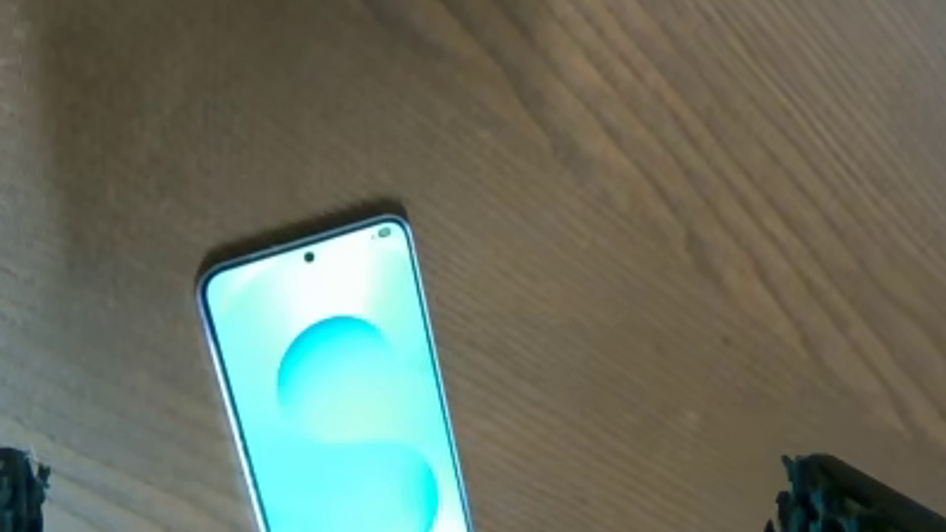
Only counting the approach direction, the phone seen at (317,327) is forward of the fingertip plane by one hundred thirty-three millimetres.
The left-right offset of the phone seen at (317,327) with respect to the end effector is twenty-seven millimetres to the left.
